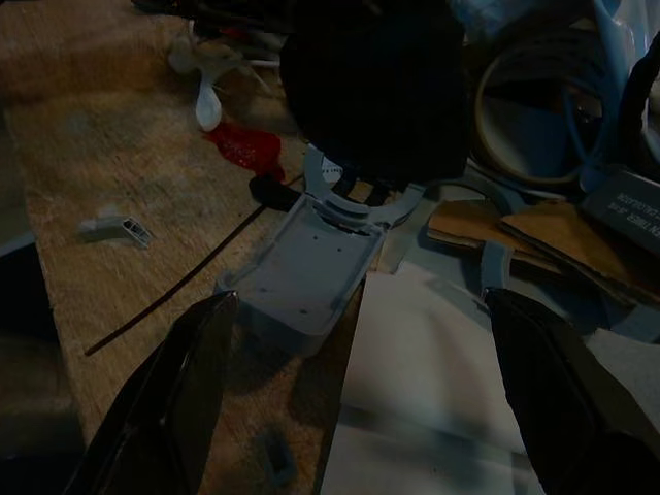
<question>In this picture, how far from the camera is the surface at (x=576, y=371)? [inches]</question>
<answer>2.9</answer>
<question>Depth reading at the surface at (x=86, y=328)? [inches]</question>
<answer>6.9</answer>
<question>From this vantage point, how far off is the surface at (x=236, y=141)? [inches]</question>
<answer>9.6</answer>
